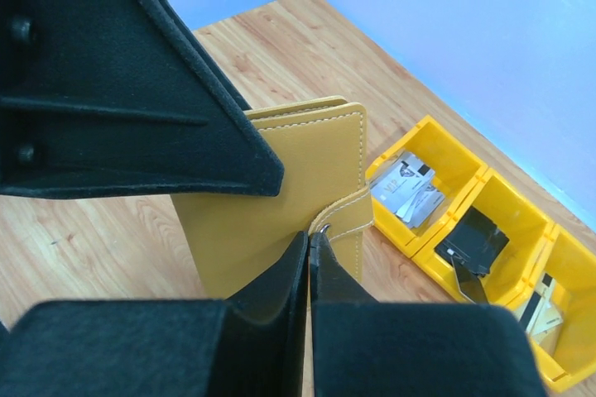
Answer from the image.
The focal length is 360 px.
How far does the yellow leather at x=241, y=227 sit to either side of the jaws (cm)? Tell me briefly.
About 2.8 centimetres left.
